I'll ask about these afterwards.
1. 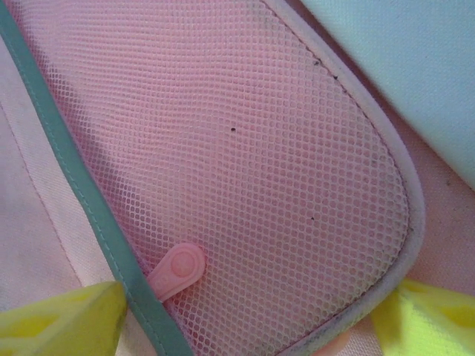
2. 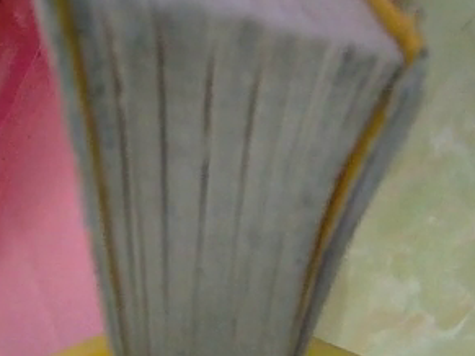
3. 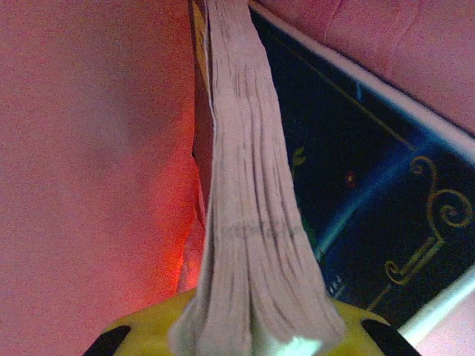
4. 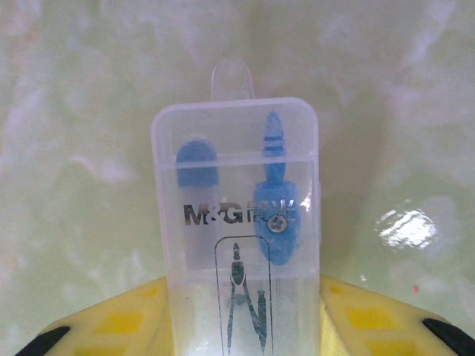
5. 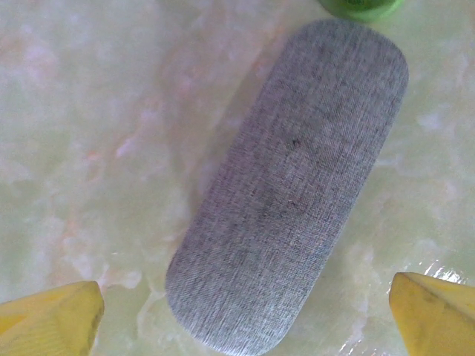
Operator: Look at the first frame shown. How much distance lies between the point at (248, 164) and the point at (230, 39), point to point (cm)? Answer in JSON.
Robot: {"estimate_cm": 4.2}
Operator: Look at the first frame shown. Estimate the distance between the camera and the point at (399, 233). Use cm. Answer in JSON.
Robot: {"estimate_cm": 8.0}
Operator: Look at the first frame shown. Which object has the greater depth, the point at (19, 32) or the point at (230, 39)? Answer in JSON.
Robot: {"estimate": "point at (19, 32)"}
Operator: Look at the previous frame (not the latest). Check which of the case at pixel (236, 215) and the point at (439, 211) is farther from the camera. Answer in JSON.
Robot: {"estimate": "point at (439, 211)"}
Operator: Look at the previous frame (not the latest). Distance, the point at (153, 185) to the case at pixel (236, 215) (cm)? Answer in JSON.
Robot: {"estimate_cm": 5.0}
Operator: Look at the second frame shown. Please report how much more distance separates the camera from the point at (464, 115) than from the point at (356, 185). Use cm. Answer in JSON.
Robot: {"estimate_cm": 23.1}
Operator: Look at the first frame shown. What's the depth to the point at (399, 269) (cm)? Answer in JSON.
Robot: {"estimate_cm": 7.9}
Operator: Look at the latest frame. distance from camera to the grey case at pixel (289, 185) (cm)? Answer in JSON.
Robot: {"estimate_cm": 12.1}
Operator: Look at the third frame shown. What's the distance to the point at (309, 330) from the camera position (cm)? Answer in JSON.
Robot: {"estimate_cm": 5.9}
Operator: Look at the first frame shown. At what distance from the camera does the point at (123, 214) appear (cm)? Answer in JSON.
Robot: {"estimate_cm": 10.2}
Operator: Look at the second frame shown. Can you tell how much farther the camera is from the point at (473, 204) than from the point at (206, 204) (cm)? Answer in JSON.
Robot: {"estimate_cm": 22.6}
